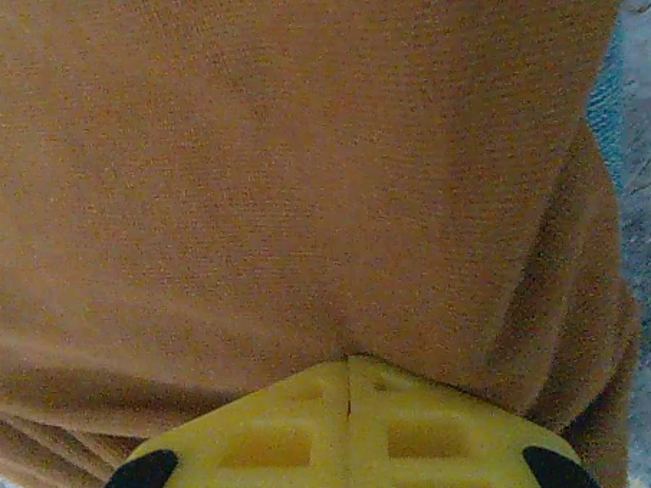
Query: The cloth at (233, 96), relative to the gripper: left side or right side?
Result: left
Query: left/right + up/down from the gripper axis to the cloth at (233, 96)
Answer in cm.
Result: left by 1.8 centimeters; up by 4.5 centimeters
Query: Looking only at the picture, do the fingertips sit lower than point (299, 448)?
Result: no
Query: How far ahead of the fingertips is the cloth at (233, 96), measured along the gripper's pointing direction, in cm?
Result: 1.7 centimeters
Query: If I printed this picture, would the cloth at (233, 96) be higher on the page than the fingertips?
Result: yes
